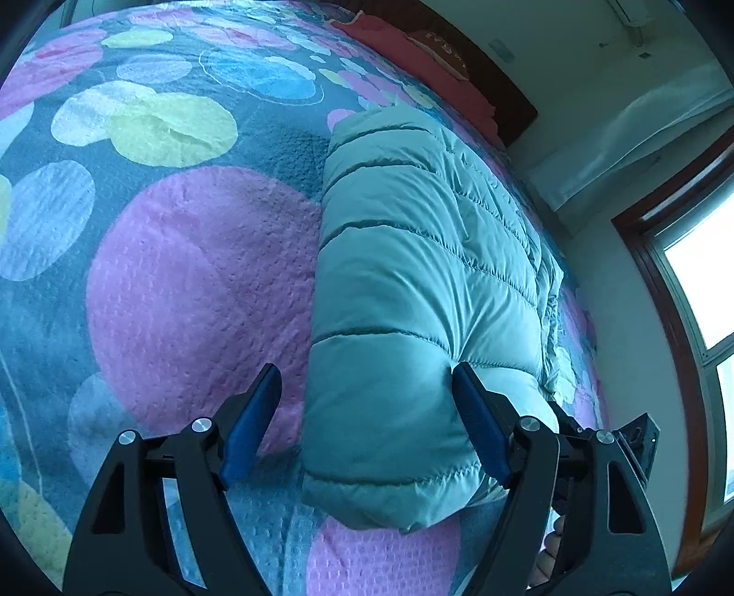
**Question:** Locate the bedspread with one point.
**Answer:** (183, 274)

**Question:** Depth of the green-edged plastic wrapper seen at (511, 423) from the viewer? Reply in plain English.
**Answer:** There isn't a green-edged plastic wrapper in this view.

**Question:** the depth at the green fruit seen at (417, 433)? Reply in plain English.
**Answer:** I can't find the green fruit in this picture.

**Question:** How far are the spot at pixel (209, 246) and the teal quilted puffer jacket seen at (412, 284) from each other? Reply in plain English.
**Answer:** About 10 cm apart.

**Question:** Please tell me whether the spot at pixel (568, 135) or the spot at pixel (192, 440) is farther from the camera. Reply in plain English.
**Answer:** The spot at pixel (568, 135).

**Question:** Nearer to camera: the spot at pixel (200, 87), or the spot at pixel (282, 332)? Reply in plain English.
**Answer:** The spot at pixel (282, 332) is closer to the camera.

